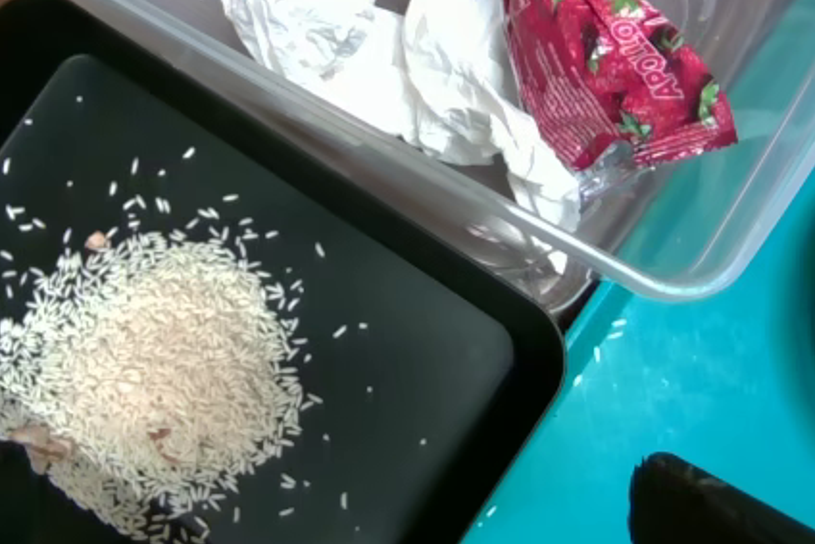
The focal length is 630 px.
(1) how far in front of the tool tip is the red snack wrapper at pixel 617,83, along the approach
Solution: 14.3 centimeters
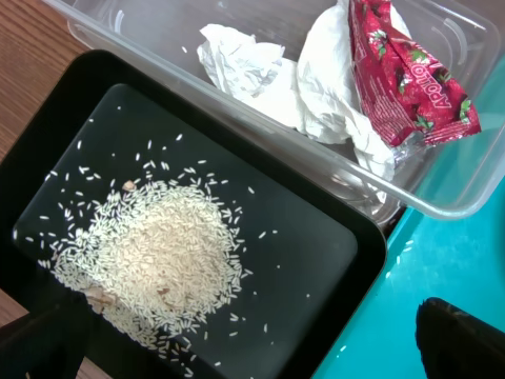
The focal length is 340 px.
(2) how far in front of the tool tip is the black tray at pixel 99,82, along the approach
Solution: 22.1 centimeters
